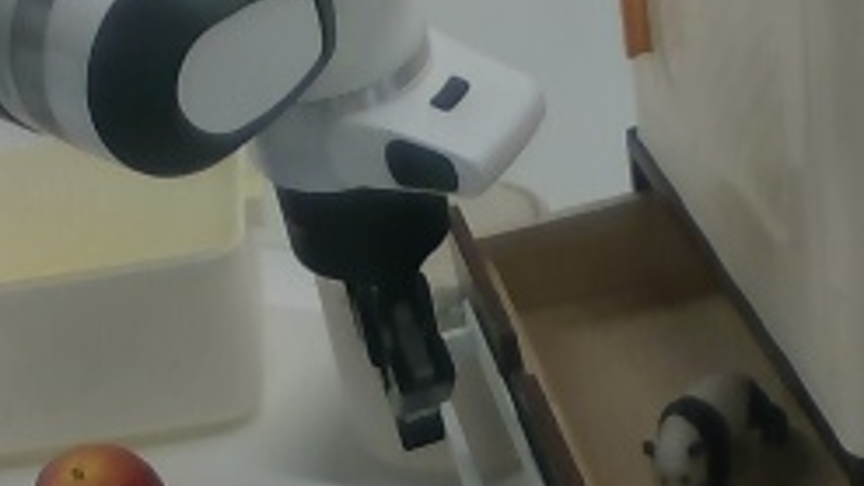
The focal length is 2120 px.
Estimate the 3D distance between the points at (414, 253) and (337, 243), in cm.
3.5
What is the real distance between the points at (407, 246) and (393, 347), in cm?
6.2
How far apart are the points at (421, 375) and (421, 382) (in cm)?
0.4
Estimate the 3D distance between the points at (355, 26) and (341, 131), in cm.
4.4
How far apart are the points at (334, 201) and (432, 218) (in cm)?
4.8
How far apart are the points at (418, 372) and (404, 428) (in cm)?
9.1
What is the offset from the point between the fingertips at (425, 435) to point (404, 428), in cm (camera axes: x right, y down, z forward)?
-1.0, -0.4, -1.7
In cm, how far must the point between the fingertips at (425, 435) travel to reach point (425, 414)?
3.0
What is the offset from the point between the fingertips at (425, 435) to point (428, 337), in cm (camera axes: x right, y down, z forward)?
0.3, -4.6, -5.7
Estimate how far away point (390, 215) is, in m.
0.914
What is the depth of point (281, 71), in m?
0.804
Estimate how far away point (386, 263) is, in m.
0.928
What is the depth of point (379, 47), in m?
0.860
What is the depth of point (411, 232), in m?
0.924
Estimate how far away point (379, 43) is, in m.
0.860
